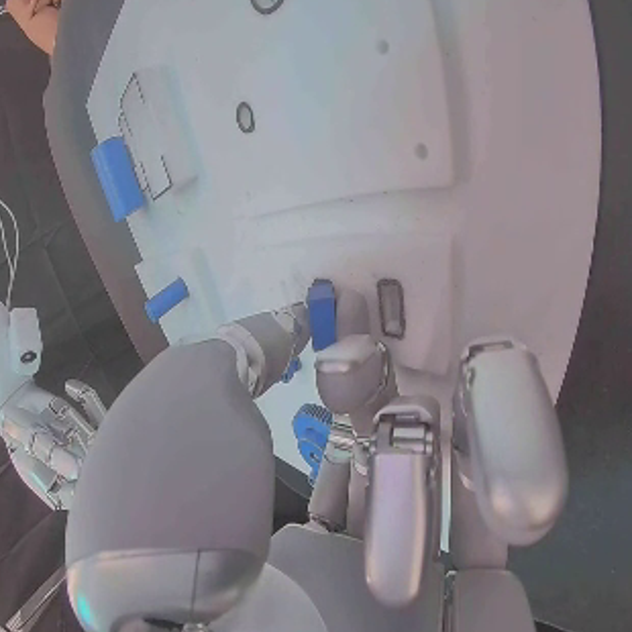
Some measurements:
Which is the more distant of the surface at (376, 149) and the surface at (125, 302)?
The surface at (125, 302) is deeper.
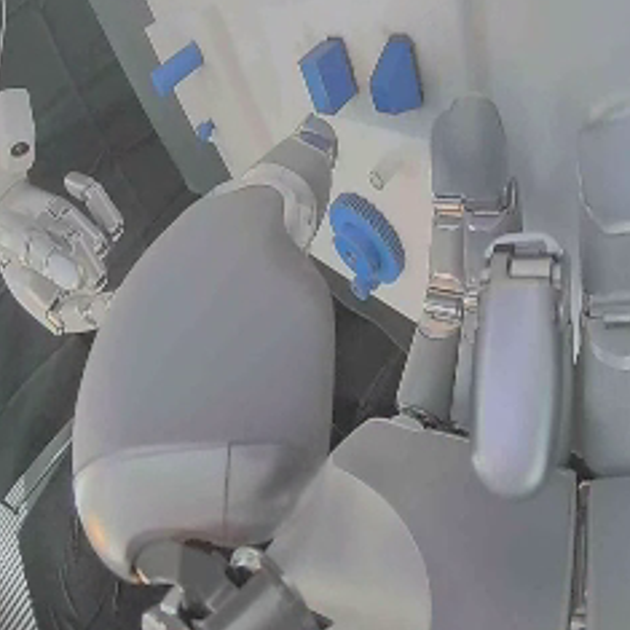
Which is the more distant of the surface at (111, 178) and the surface at (229, 12)?
The surface at (111, 178) is deeper.
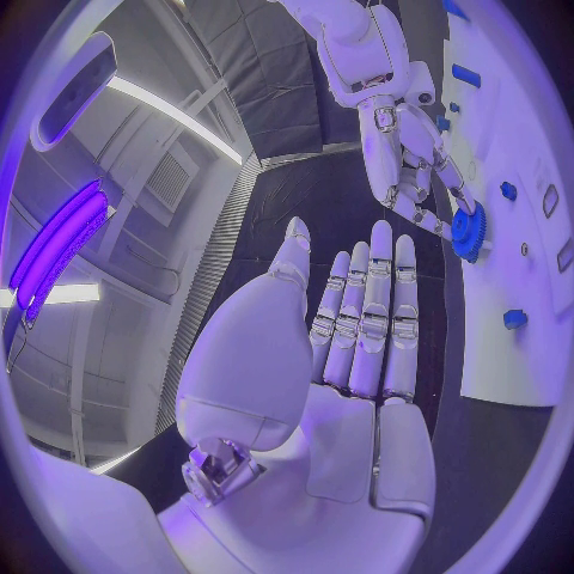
Which is the more distant of the surface at (307, 171) and the surface at (352, 197)?
The surface at (307, 171) is deeper.
